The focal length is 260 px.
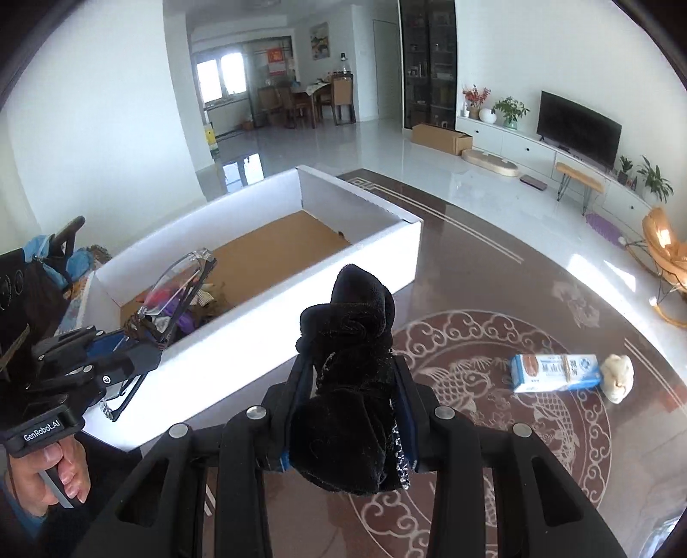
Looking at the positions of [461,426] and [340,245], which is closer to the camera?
[461,426]

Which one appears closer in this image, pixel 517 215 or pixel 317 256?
pixel 317 256

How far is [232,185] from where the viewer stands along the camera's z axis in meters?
2.128

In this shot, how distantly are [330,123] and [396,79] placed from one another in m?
1.369

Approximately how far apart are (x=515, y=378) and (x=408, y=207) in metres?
0.411

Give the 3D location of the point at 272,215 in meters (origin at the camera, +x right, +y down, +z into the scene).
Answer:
(-0.159, -0.167, 0.521)

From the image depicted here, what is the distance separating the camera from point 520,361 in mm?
252

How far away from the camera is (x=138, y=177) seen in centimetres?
134.2

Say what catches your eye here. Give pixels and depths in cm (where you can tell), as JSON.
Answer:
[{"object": "bunched black sock", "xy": [356, 326], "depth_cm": 11.2}, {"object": "brown patterned table", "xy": [495, 401], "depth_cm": 24.6}, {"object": "glasses", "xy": [180, 279]}]

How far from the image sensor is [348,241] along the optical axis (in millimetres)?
457

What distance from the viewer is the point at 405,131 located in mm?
2916

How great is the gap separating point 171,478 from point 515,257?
52.0 cm

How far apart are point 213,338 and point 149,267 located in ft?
1.088

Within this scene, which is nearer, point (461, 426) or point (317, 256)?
point (461, 426)

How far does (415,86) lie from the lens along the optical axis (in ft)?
8.020

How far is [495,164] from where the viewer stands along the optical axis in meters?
2.006

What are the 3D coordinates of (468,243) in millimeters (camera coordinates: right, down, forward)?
(221, -95, 442)

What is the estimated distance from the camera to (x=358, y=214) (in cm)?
39.6
